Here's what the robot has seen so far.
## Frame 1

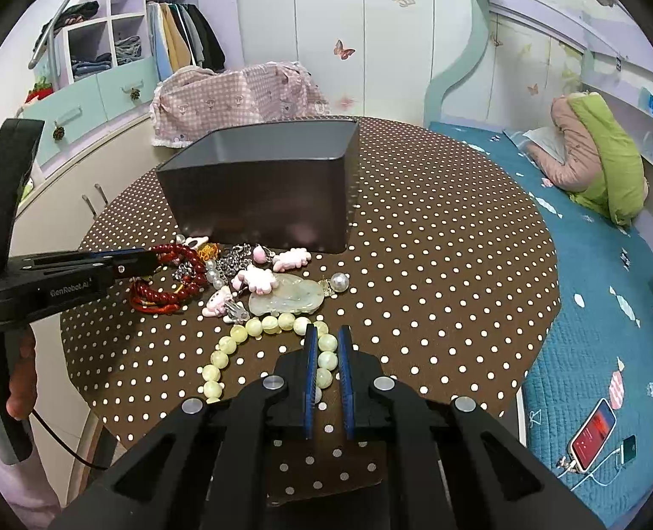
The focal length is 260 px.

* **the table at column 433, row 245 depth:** 0.177 m
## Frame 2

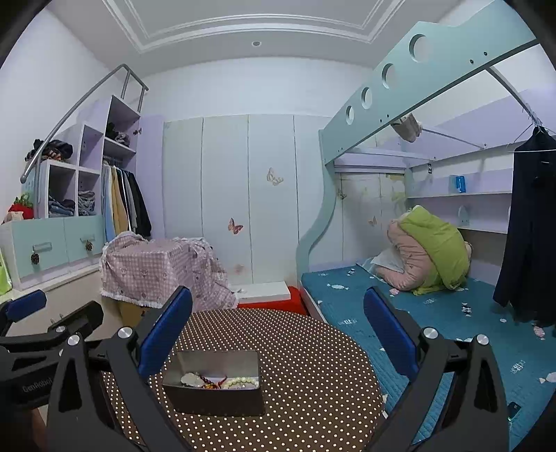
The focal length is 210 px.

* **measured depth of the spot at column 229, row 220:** 1.696 m
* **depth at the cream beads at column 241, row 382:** 0.293 m
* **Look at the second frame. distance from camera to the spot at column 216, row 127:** 1.625 m
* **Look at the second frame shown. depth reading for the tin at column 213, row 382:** 0.290 m
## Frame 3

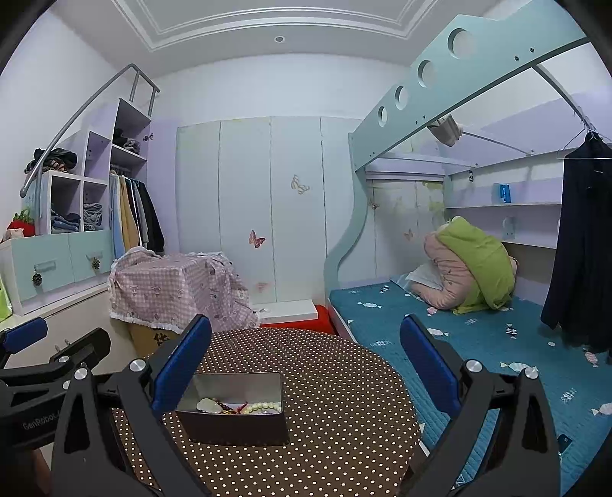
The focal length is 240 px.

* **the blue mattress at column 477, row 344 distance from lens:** 0.767 m
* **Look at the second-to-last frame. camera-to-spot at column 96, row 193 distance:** 1.005 m
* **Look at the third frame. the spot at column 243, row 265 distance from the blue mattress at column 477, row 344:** 1.561 m
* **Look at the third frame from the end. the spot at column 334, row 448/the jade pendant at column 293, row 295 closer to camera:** the spot at column 334, row 448
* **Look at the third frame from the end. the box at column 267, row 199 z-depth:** 0.158 m
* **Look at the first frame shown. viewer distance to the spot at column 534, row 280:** 0.145 m
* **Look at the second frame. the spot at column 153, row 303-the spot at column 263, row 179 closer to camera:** the spot at column 153, row 303
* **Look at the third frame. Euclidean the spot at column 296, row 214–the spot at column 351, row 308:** 0.773 m
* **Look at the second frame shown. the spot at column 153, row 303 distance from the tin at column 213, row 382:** 0.886 m
